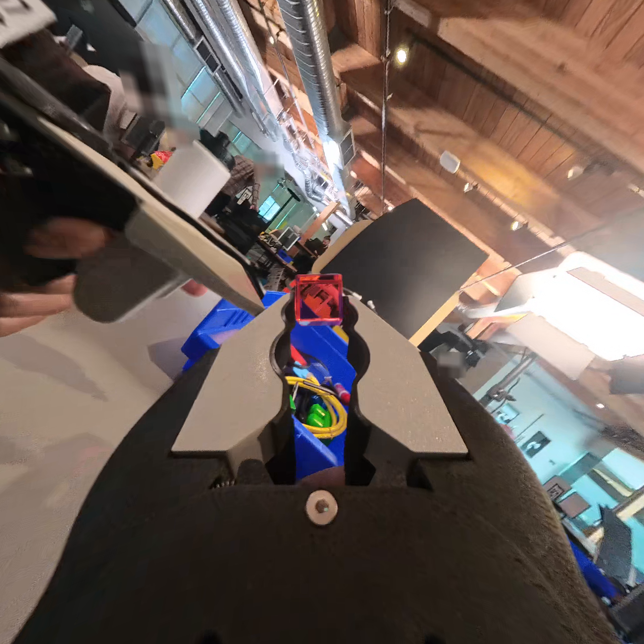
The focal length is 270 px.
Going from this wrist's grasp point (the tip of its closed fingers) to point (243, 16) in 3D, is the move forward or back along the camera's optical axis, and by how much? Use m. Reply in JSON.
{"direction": "forward", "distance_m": 3.955}

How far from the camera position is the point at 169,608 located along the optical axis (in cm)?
3.9

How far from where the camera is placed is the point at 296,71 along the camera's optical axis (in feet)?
15.444

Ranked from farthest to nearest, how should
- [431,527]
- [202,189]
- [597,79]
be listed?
[597,79]
[202,189]
[431,527]

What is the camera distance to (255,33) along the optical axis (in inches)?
185.20

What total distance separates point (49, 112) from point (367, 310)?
0.472 feet

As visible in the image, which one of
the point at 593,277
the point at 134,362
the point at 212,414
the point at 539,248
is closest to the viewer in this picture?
the point at 212,414

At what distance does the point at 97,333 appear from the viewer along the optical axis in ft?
0.779

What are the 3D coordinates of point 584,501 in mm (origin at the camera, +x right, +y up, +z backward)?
(3627, -2480, -3738)

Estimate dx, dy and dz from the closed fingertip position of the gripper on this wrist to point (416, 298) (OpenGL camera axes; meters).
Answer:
(0.237, 0.044, -0.520)

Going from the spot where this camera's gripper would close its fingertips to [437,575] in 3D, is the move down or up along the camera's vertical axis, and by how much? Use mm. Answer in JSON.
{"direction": "down", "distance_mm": 55}

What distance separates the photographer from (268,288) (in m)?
4.574

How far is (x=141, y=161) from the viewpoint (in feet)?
7.539

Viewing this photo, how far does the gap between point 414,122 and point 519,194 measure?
1.510 meters

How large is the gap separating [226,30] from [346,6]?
2.416 meters

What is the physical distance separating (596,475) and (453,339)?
5390 millimetres

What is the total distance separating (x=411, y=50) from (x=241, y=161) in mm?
2211

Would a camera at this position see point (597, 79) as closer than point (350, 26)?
Yes

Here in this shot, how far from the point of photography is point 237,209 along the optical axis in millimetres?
3927

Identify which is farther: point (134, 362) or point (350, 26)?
point (350, 26)

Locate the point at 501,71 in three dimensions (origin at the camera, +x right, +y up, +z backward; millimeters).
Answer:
(1377, 1914, -2068)

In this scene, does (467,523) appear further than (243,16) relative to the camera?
No

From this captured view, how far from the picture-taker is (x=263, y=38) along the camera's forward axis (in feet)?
15.286

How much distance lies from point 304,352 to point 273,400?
46.3cm

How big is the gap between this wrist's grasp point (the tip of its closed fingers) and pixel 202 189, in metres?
0.337

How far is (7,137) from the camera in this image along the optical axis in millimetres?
82

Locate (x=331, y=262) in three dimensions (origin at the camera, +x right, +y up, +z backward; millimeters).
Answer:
(24, 159, -717)
